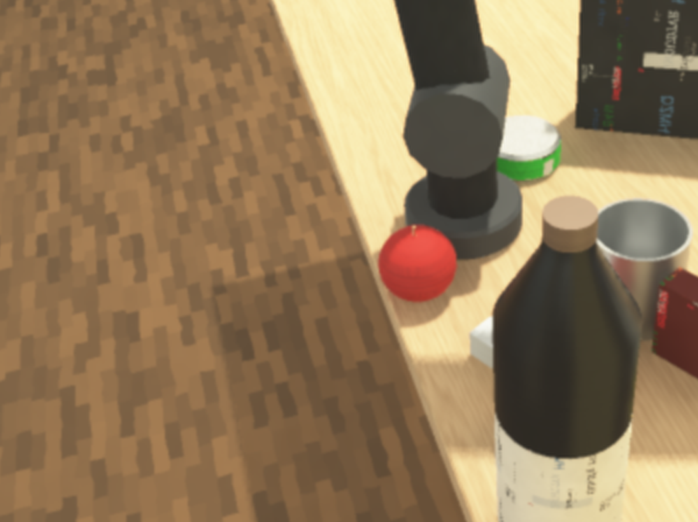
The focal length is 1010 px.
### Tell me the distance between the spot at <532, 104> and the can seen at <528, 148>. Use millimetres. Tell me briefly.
It's about 148 mm.

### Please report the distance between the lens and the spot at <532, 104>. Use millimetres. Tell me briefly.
Close to 1192 mm.

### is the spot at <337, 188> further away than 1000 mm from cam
Yes.

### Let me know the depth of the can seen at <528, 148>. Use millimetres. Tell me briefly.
1064 mm.

